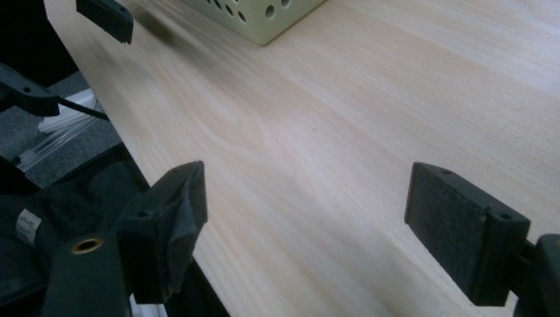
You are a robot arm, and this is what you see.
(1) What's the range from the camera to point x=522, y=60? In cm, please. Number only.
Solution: 16.2
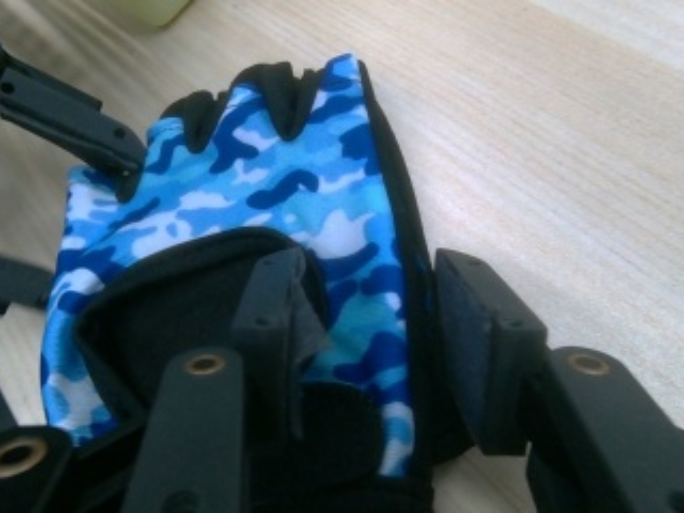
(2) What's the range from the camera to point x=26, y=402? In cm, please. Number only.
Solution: 13.8
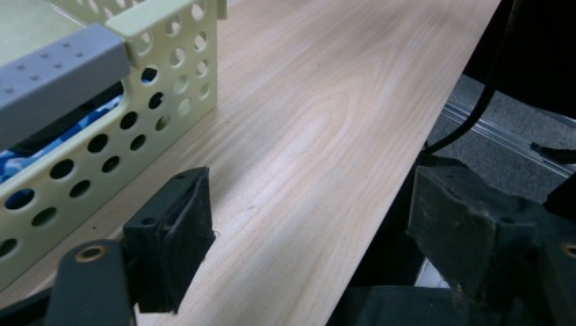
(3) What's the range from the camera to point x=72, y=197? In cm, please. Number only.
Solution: 11.9
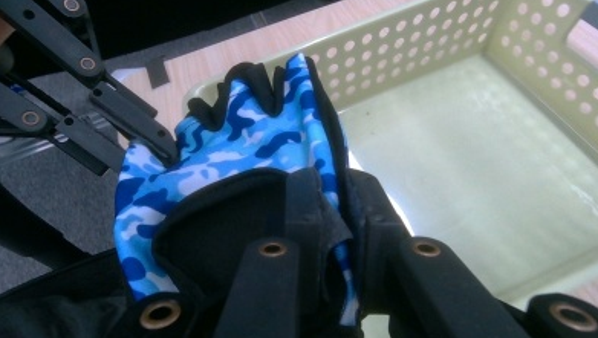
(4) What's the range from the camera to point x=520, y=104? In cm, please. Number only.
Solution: 28.9
